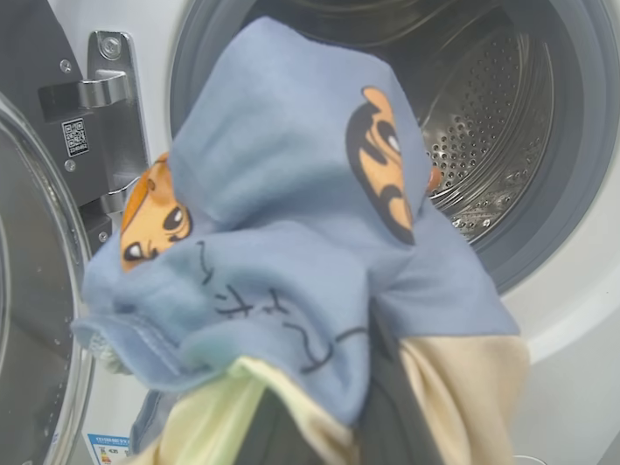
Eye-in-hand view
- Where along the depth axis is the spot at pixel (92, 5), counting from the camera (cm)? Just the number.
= 26.9
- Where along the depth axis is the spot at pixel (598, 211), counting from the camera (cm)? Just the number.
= 32.4
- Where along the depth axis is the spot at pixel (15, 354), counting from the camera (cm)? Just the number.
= 22.1
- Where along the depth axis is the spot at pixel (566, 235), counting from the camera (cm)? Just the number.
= 33.5
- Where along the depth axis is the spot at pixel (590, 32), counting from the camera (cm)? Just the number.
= 25.7
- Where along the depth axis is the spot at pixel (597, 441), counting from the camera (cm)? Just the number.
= 43.9
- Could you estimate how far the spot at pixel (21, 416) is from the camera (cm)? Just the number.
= 21.6
